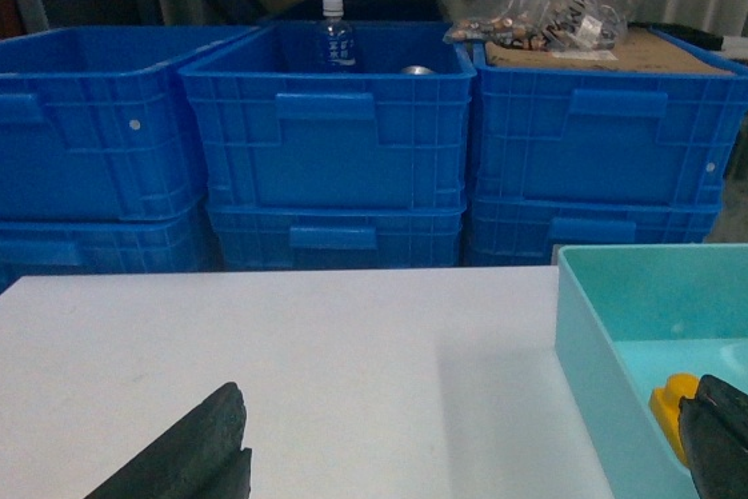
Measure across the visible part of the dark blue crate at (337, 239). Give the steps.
Physical size: about 28.9 cm
Edge pixels: (220, 239), (459, 239)
Apparent size = 459 - 220 = 239 px
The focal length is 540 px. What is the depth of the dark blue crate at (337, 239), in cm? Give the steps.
Distance from the camera = focal length * physical size / apparent size = 540 * 28.9 / 239 = 65.3 cm
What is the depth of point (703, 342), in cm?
50.1
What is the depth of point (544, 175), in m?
0.652
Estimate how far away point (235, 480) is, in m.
0.092
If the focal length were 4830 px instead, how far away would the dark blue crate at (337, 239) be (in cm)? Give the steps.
Distance from the camera = focal length * physical size / apparent size = 4830 * 28.9 / 239 = 584.0 cm
